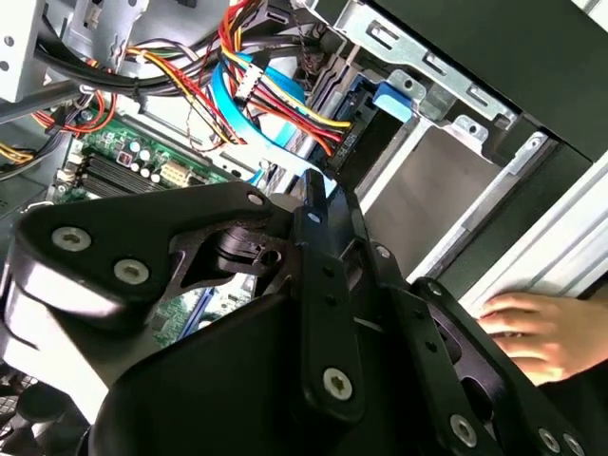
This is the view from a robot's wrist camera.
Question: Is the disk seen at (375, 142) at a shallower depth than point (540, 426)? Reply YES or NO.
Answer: NO.

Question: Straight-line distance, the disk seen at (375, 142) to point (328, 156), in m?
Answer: 0.023

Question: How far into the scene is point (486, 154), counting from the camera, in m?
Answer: 0.164

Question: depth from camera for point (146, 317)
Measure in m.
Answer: 0.070

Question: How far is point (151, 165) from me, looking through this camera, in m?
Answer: 0.312

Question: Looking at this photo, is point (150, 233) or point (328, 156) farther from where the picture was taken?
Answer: point (328, 156)

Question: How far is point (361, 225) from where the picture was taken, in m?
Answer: 0.136

